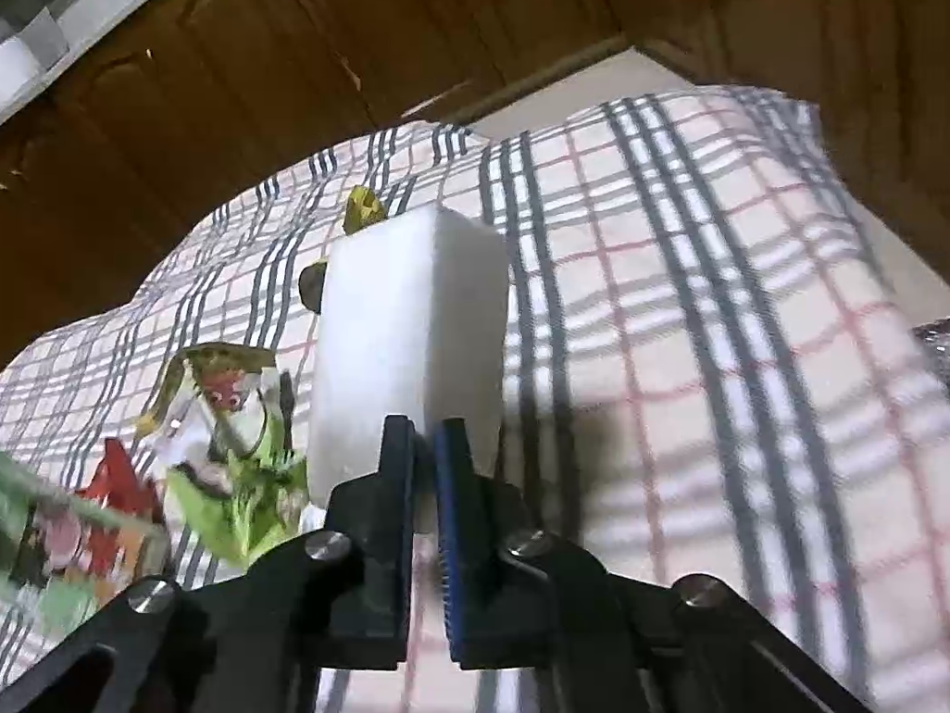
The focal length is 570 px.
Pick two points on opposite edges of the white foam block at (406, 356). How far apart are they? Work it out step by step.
Physical size ≈ 4.9 cm
Endpoints: (314, 352), (503, 362)
Apparent size = sqrt((503 - 314)^2 + (362 - 352)^2) = 189 px
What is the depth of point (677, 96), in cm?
27.7
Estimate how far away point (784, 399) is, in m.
0.144
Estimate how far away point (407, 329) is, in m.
0.133
